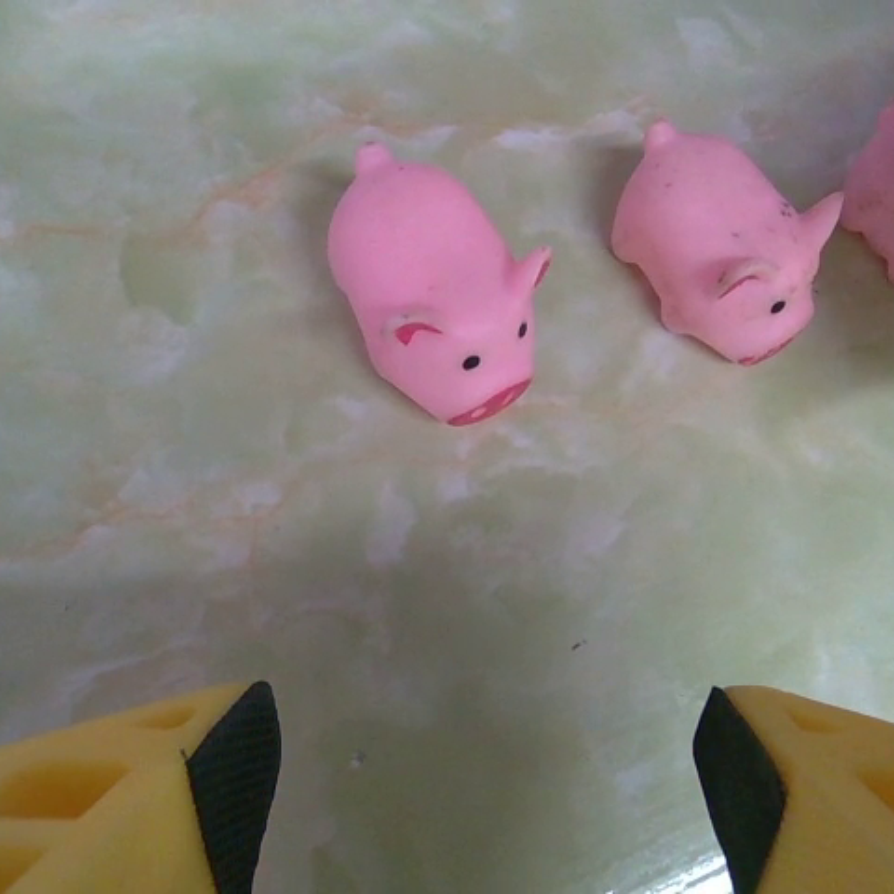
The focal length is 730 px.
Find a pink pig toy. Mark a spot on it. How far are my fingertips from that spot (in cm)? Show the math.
Where the fingertips would meet: at (490, 675), depth: about 9.5 cm
Pink pig toy: at (431, 278), depth: about 12.1 cm
Forward = object depth - fingertip depth = 12.1 - 9.5 = 2.6 cm
Right of the fingertips: about -1.0 cm
Down from the fingertips: about -5.8 cm
Straight-line distance = sqrt(forward^2 + right^2 + down^2) = sqrt(2.6^2 + (-1.0)^2 + (-5.8)^2) = 6.4 cm
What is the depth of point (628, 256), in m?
0.15
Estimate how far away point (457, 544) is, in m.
0.14
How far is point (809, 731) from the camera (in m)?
0.08
